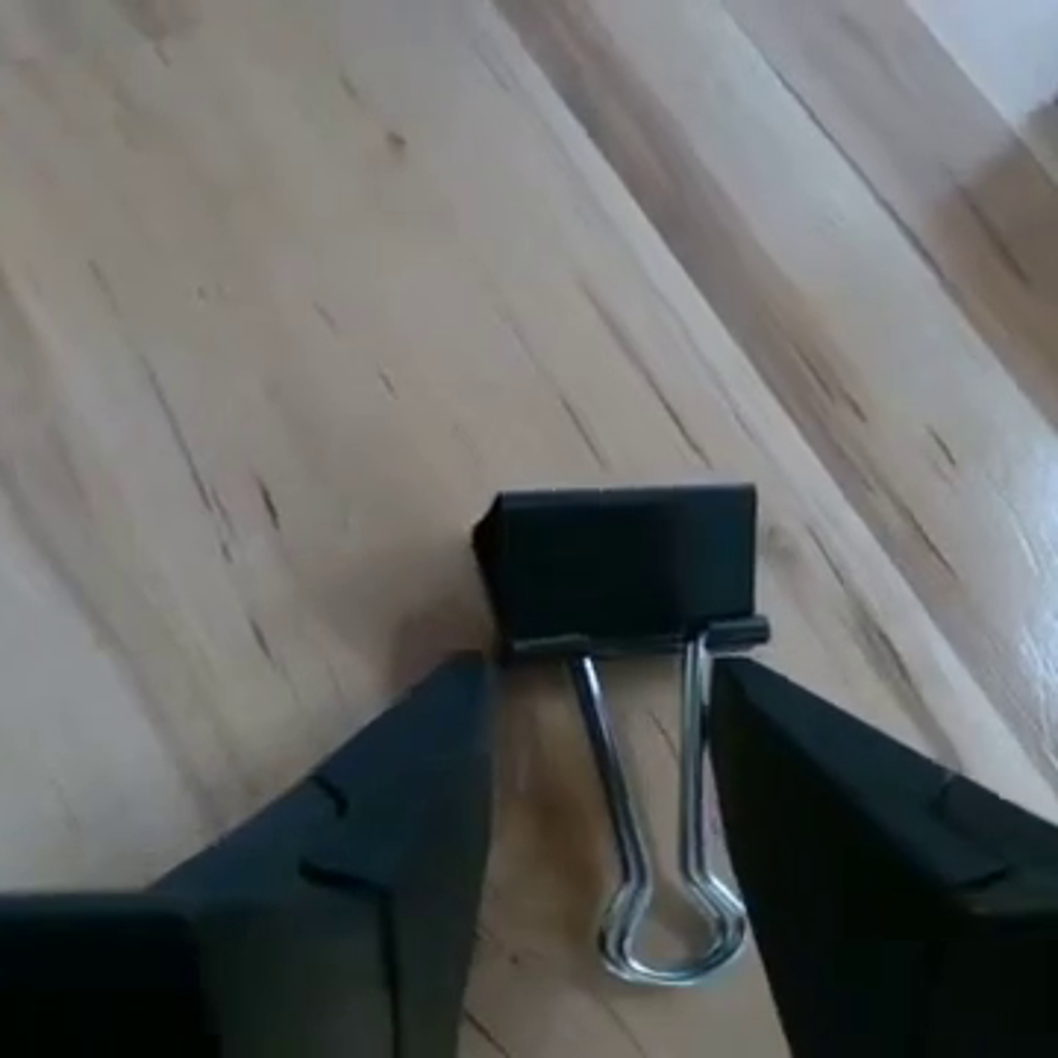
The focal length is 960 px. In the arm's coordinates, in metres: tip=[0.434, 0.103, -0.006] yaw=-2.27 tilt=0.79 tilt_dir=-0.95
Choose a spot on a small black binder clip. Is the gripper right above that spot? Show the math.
Small black binder clip: at (627, 574)
Spot straight below the gripper: (616, 690)
Gap right in the image: about -0.001 m
Gap up in the image: about 0.011 m
Image right, in the arm's axes = (cos(yaw), sin(yaw)) = (cos(-2.27), sin(-2.27)) = (-0.644, -0.765)
Image up, in the arm's axes = (-sin(yaw), cos(yaw)) = (0.765, -0.644)
Move = gap right * image right + gap up * image up = -0.001 * (-0.644, -0.765) + 0.011 * (0.765, -0.644) = (0.009, -0.006) m
New position = tip + move = (0.434, 0.103) + (0.009, -0.006) = (0.443, 0.097) m
Length of the move = sqrt(0.009^2 + (-0.006)^2) = 0.011 m
Lined up (within 0.02 m)? 0.011 < 0.02, so yes
